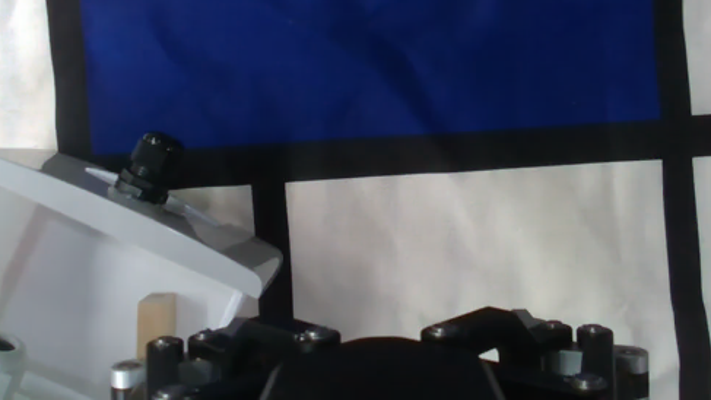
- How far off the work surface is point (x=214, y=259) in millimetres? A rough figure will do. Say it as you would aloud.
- Ninety-one millimetres.
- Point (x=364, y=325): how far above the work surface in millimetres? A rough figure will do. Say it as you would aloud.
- Zero millimetres.
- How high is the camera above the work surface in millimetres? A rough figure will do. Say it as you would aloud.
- Four hundred twenty-three millimetres.
